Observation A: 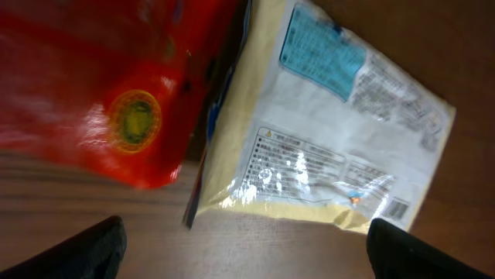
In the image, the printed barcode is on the right.
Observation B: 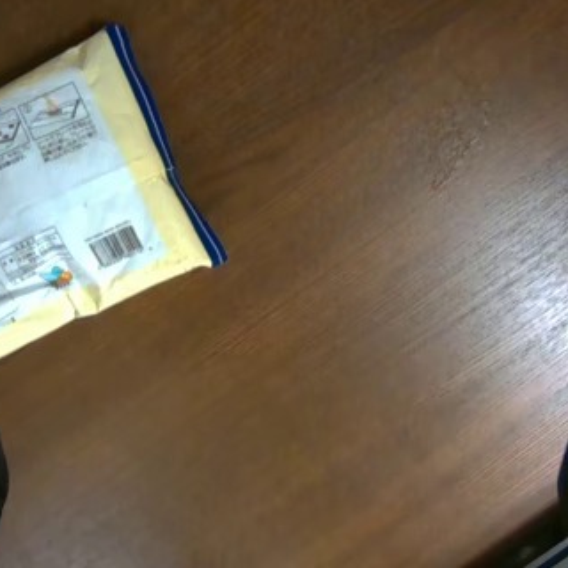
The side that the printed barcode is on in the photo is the left.
